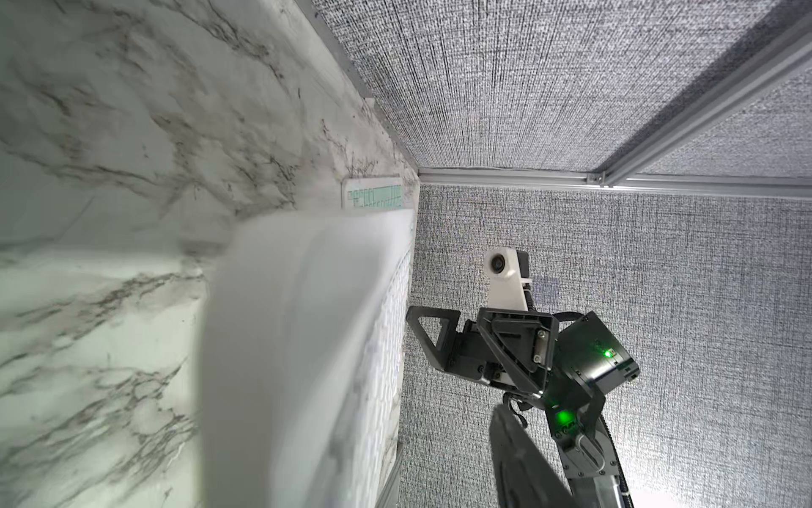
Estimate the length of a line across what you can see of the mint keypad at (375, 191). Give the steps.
Actual size ≈ 4.8 cm
Opposite edges: (375, 177), (376, 209)
Size in the image = √((376 − 375)² + (209 − 177)²) = 32 px
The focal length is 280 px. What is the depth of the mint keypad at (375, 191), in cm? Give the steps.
Distance = focal length × actual size / size in the image = 280 × 4.8 / 32 = 42.0 cm
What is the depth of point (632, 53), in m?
0.337
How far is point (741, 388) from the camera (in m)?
0.648
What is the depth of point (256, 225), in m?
0.225
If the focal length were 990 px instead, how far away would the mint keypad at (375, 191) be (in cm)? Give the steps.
Distance = focal length × actual size / size in the image = 990 × 4.8 / 32 = 148.5 cm
